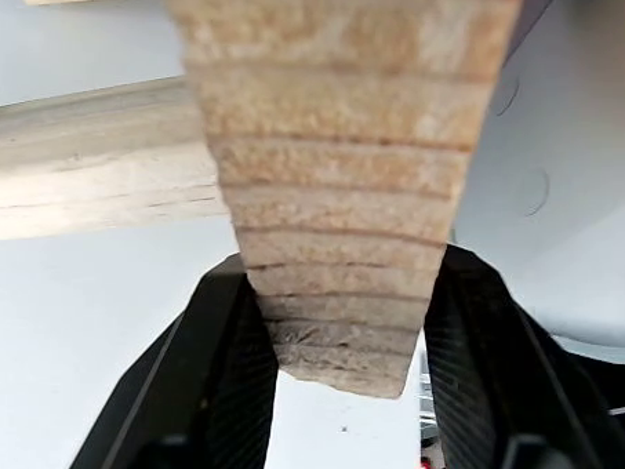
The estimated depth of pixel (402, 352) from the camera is 8.0 cm.
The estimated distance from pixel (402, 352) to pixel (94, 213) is 8.1 cm.
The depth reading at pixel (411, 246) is 6.1 cm.
